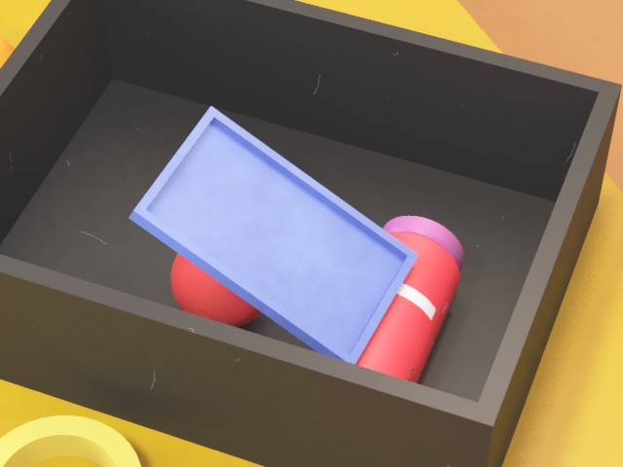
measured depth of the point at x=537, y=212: 120 cm
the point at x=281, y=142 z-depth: 125 cm
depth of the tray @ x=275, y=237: 105 cm
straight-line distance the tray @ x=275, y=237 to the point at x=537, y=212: 24 cm
